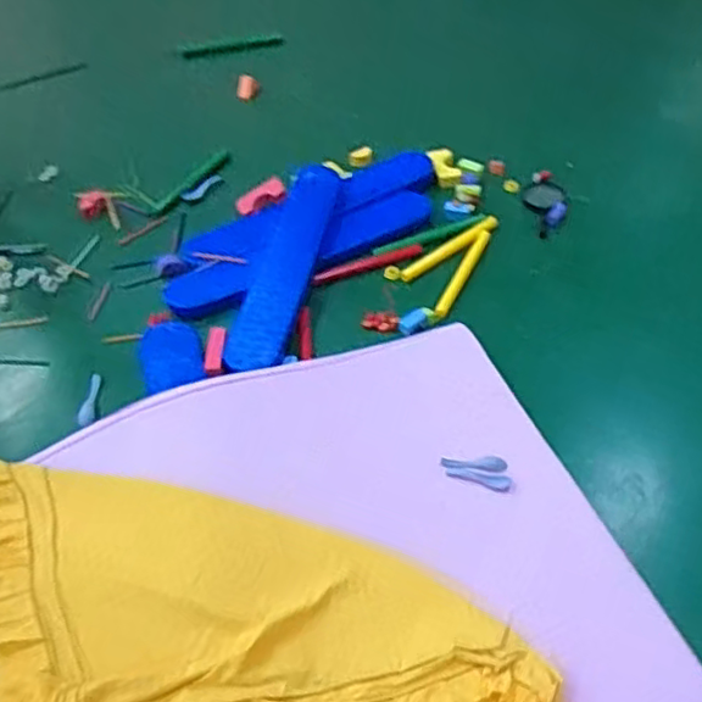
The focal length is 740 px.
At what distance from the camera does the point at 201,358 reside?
2.116 meters

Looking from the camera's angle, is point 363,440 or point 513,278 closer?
point 363,440

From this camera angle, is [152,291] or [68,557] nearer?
[68,557]

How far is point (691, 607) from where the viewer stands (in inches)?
61.69

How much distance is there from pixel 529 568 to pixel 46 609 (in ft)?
3.172

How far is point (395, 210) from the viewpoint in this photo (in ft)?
8.302

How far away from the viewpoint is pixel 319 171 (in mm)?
2648

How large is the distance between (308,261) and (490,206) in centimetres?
65.3

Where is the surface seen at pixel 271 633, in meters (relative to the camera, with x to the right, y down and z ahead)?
(-0.154, 0.544, 1.413)

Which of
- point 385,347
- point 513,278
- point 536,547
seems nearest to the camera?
point 536,547

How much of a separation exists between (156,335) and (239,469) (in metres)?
0.544

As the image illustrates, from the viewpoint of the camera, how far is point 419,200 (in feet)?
8.441

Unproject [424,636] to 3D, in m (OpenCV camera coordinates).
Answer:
(0.141, 0.566, 1.401)

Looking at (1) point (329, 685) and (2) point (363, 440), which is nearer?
(1) point (329, 685)

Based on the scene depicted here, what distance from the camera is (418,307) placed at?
2.254 metres

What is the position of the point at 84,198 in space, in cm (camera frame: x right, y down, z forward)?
(-80.9, -45.1, 277.4)

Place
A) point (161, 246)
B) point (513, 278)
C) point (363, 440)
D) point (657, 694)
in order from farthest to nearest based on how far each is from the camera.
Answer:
point (161, 246), point (513, 278), point (363, 440), point (657, 694)

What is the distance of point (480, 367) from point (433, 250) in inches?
23.22

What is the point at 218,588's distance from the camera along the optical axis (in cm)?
150.8

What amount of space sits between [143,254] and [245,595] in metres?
1.410

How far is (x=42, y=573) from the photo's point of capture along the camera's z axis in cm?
160.4

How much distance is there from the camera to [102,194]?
281.4 cm

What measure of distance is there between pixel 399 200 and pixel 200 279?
673 millimetres
